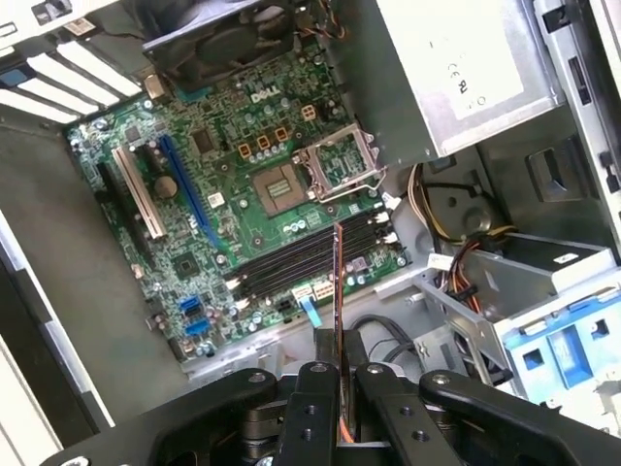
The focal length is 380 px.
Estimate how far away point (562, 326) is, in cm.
22.4
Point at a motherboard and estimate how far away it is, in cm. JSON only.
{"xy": [223, 184], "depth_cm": 35.8}
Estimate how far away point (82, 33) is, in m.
0.21
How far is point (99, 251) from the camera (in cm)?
32.8
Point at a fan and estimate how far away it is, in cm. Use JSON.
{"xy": [206, 41], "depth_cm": 23.2}
